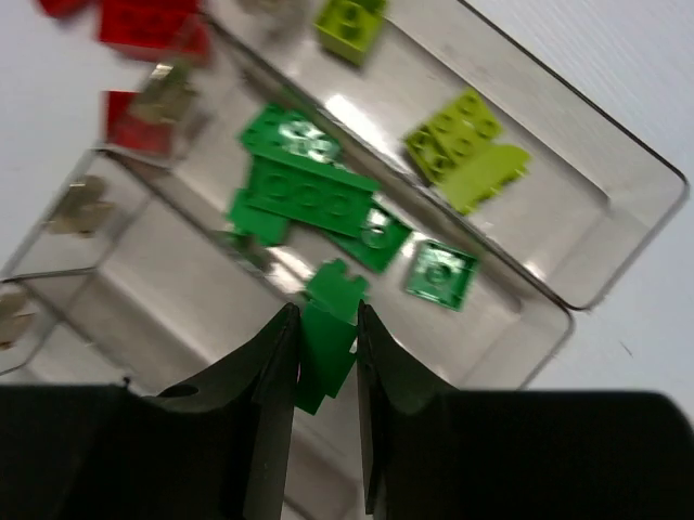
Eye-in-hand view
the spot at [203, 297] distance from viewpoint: 26.5 cm
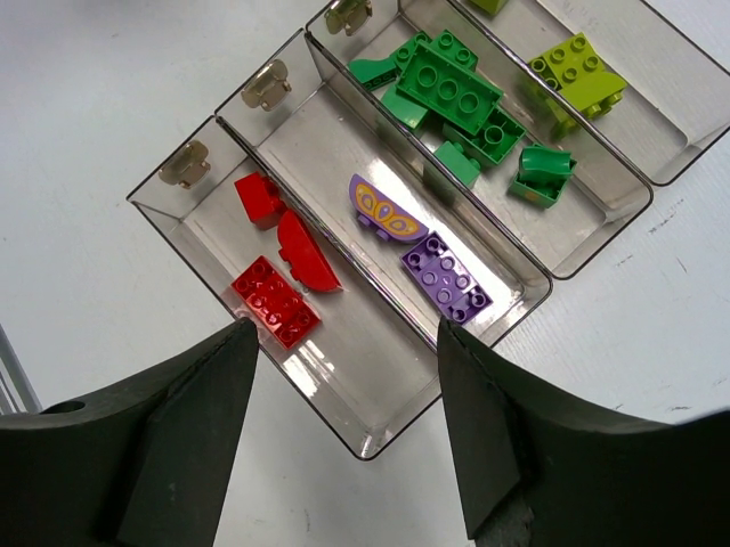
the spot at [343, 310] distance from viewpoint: 32.9 cm
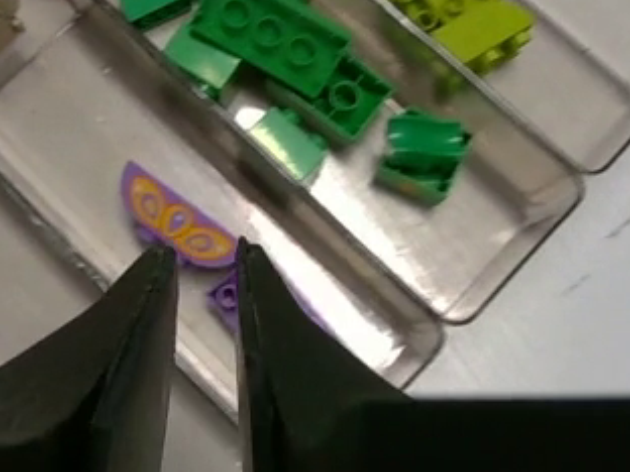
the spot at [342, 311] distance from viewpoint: 35.6 cm
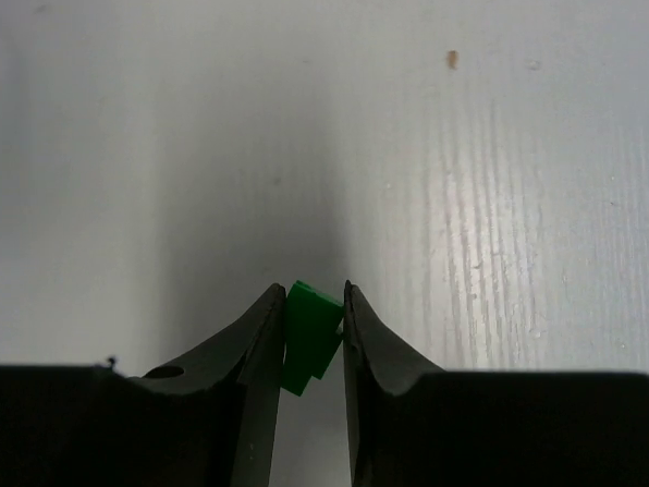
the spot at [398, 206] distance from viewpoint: 16.1 cm
